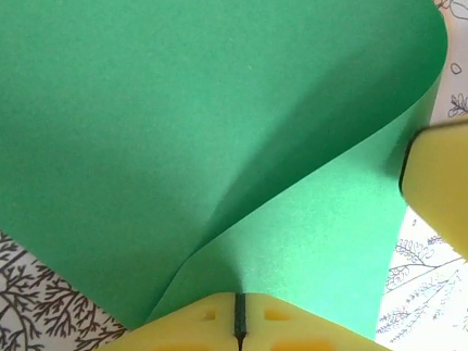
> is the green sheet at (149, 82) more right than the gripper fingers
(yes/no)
no
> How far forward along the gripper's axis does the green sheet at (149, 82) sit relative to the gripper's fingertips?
6 millimeters from the fingertips.
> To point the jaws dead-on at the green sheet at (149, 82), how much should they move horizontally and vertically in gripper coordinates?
Go 17 millimeters to the left and 51 millimeters up.
